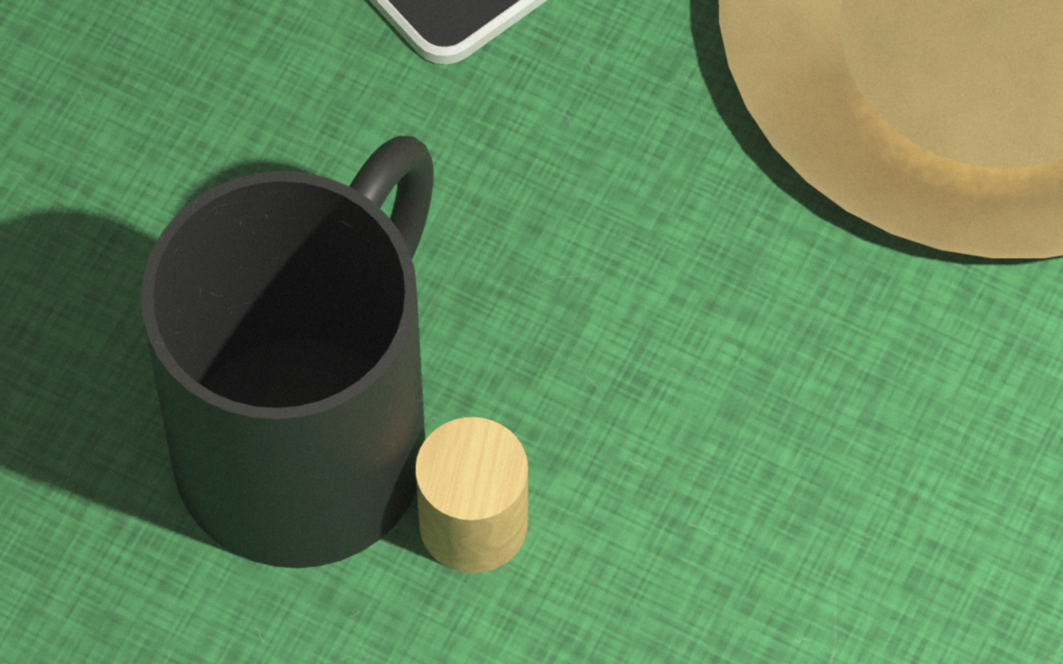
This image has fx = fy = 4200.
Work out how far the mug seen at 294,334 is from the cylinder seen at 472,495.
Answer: 8.5 cm
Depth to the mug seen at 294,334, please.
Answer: 116.3 cm
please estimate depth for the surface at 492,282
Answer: 117.7 cm
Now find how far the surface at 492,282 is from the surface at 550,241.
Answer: 2.1 cm
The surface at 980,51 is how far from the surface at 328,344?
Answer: 20.7 cm
